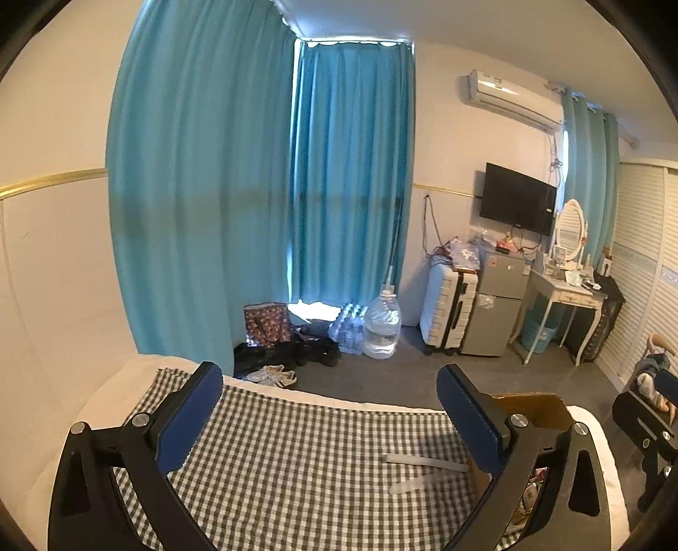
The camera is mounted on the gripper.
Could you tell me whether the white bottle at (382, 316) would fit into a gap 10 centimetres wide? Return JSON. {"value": false}
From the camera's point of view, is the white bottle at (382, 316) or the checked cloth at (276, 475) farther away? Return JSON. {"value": "white bottle"}
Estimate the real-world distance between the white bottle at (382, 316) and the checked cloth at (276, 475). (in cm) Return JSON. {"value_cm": 128.1}
